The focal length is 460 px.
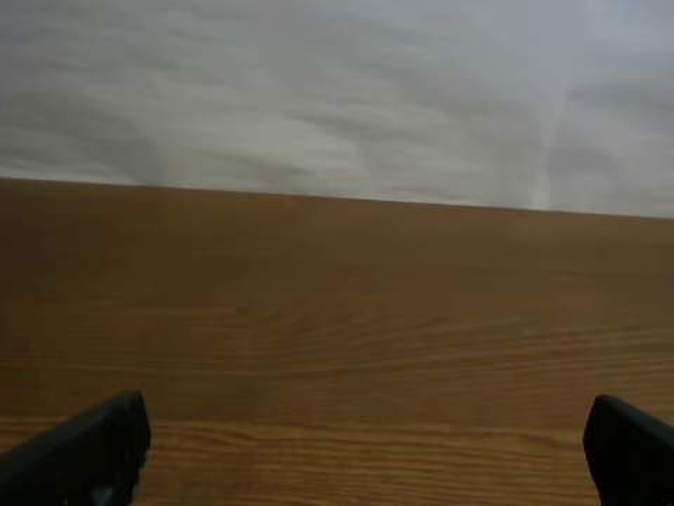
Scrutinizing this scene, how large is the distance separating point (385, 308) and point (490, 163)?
311 millimetres

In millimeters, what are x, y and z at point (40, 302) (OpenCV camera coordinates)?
(-266, 45, 421)

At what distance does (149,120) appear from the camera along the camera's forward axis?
2.021 feet

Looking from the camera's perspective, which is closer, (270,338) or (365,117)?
(270,338)

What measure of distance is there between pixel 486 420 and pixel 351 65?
0.441 m

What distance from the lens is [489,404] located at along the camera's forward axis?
1.079 feet

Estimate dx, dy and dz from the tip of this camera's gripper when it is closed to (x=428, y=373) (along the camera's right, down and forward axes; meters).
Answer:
(0.067, 0.059, 0.258)

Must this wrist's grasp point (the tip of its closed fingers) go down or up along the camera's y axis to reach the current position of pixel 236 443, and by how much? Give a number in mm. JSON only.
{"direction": "down", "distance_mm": 88}

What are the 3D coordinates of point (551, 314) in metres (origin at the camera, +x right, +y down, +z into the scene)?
(0.208, 0.059, 0.428)

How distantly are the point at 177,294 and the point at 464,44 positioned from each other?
17.19 inches

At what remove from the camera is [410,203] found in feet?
2.118

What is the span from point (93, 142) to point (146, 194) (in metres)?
0.100

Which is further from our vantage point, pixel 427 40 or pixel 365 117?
pixel 365 117

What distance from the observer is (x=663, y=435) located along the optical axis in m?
0.072

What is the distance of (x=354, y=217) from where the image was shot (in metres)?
0.599

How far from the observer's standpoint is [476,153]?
2.013ft

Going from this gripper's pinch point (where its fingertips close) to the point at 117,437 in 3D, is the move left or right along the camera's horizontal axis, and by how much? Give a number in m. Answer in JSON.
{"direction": "left", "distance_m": 0.049}

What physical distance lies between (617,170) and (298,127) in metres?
0.447

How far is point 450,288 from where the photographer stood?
1.503 feet

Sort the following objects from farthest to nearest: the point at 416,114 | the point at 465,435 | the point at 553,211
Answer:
the point at 553,211, the point at 416,114, the point at 465,435

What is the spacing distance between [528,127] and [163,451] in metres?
0.555

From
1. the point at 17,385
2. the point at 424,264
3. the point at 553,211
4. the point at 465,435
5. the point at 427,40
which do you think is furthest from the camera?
the point at 553,211

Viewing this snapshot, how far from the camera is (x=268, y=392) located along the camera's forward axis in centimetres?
33.5

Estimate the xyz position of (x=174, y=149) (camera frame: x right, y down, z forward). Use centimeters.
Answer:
(-22.1, -14.1, 63.5)

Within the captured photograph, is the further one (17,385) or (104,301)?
(104,301)

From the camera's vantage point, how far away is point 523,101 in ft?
1.886

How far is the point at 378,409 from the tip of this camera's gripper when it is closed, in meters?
0.241
